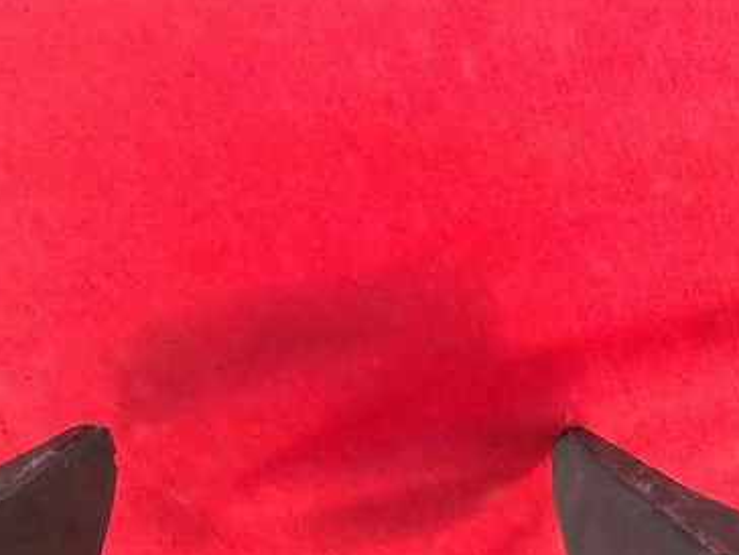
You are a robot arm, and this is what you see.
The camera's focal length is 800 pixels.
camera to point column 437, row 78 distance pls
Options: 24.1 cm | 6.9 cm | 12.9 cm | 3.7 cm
12.9 cm
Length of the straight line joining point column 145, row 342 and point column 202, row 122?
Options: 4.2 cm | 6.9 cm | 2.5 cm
4.2 cm
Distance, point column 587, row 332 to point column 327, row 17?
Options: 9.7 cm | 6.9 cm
6.9 cm
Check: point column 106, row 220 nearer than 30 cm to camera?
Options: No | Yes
Yes
